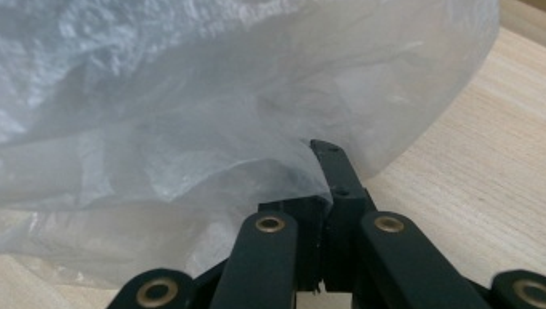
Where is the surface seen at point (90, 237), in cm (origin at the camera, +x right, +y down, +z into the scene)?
(-5.5, 2.5, 10.6)

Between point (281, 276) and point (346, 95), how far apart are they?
0.257 ft

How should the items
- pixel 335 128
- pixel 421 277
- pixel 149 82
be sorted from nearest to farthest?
pixel 421 277 → pixel 335 128 → pixel 149 82

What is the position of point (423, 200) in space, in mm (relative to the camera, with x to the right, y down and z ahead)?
(53, 16, 122)

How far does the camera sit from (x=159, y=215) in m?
0.109

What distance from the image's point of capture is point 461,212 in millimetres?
120

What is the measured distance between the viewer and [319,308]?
0.369ft

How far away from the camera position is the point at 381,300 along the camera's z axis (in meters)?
0.066

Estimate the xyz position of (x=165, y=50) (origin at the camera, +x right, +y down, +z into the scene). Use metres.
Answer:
(-0.043, -0.042, 0.139)

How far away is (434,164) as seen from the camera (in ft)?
0.414

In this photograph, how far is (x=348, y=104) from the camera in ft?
0.387

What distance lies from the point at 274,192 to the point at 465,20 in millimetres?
97

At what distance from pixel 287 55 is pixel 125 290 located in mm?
102

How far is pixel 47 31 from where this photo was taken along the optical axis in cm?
14.2

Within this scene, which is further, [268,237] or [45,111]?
[45,111]

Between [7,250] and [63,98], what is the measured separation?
0.183 feet

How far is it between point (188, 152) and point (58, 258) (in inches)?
1.92

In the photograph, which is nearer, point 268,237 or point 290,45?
point 268,237

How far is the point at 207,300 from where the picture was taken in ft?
0.213

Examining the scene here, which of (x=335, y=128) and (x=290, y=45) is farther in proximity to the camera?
(x=290, y=45)

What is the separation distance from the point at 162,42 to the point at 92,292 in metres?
0.094

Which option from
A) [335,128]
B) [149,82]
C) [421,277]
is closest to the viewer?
[421,277]

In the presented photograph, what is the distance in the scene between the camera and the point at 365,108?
0.116 m
